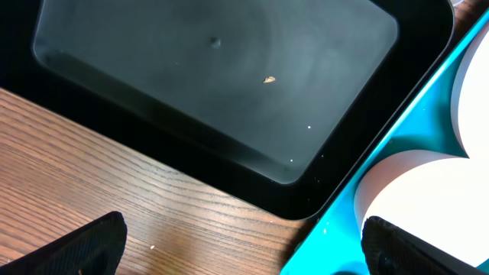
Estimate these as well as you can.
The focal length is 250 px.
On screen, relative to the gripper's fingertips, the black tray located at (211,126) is higher.
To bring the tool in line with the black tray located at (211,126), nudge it left.
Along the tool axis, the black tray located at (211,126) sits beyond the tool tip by 5.0 inches.
